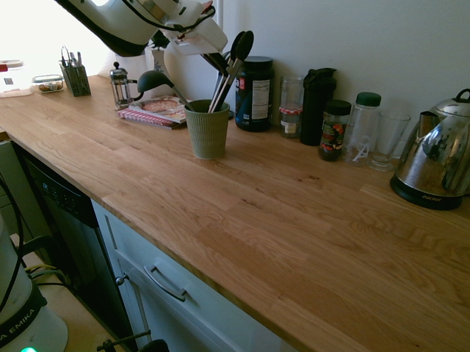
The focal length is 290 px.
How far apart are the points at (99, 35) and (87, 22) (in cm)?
3.4
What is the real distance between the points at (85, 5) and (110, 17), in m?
0.060
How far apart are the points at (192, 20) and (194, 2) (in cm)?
4.5
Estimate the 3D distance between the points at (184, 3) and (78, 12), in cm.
24.0
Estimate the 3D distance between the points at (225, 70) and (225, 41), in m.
0.121
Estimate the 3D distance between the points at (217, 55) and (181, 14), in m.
0.143
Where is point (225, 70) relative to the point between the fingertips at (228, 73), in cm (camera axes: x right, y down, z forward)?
-0.5, -0.2, -1.7
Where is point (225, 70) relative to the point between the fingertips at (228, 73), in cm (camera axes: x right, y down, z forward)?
-0.7, -0.3, -2.0
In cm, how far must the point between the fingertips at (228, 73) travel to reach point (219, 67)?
4.0
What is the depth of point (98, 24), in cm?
50.5
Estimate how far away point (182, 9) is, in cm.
62.1
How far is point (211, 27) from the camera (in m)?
0.623
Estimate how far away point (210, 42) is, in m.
0.630
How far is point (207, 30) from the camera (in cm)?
62.1
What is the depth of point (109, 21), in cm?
52.0
